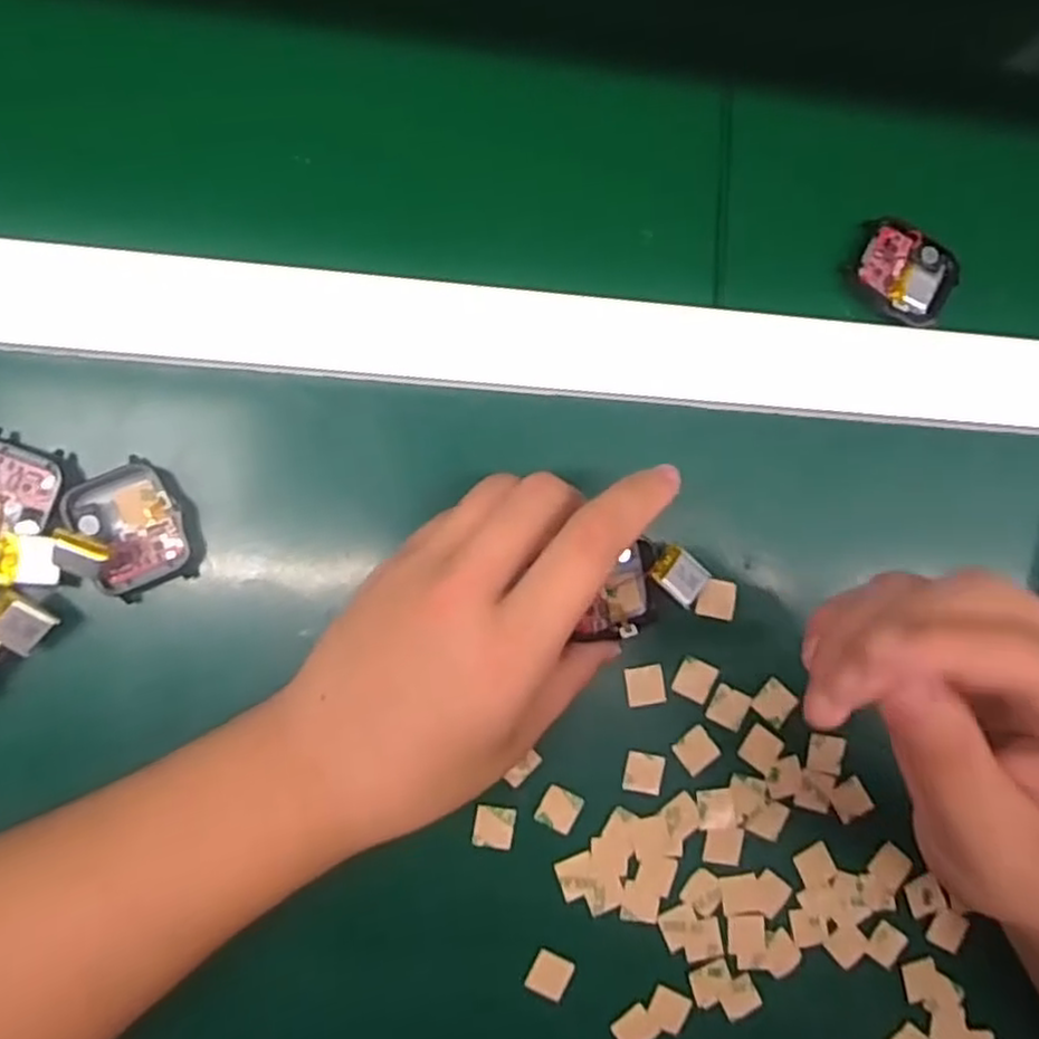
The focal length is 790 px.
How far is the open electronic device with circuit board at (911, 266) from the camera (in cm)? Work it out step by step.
Endpoints: (864, 229), (957, 282)
Real size: about 4.7 cm
Size in the image = sqrt((957 - 864)^2 + (282 - 229)^2) = 107 px
Distance from the camera = focal length * real size / size in the image = 790 * 4.7 / 107 = 34.7 cm
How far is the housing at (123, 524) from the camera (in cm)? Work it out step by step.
Endpoints: (103, 473), (158, 585)
Real size: about 4.6 cm
Size in the image = sqrt((158 - 103)^2 + (585 - 473)^2) = 125 px
Distance from the camera = focal length * real size / size in the image = 790 * 4.6 / 125 = 29.1 cm
